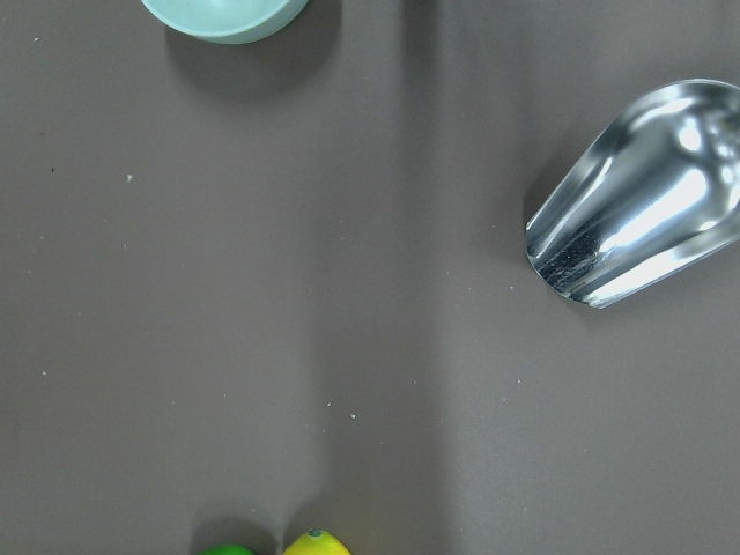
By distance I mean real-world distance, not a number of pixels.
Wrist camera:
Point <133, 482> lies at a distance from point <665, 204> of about 43 centimetres.
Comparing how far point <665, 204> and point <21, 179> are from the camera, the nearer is point <665, 204>.
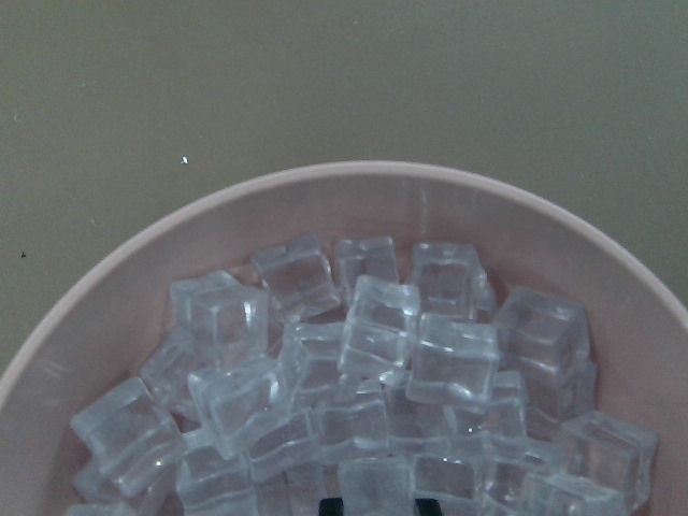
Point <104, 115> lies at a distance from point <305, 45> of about 10 centimetres.
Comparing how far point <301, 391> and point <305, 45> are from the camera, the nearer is point <301, 391>.
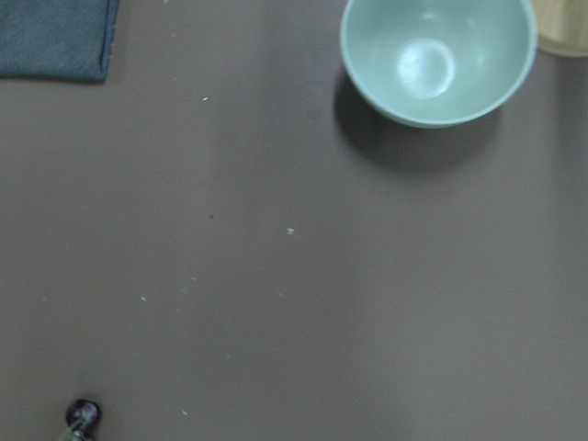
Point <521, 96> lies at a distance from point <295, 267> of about 24 centimetres.
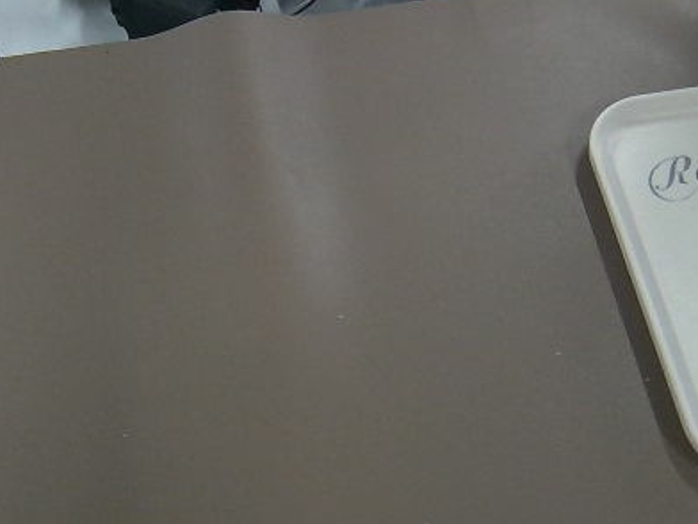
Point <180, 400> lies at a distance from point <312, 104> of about 20 centimetres.
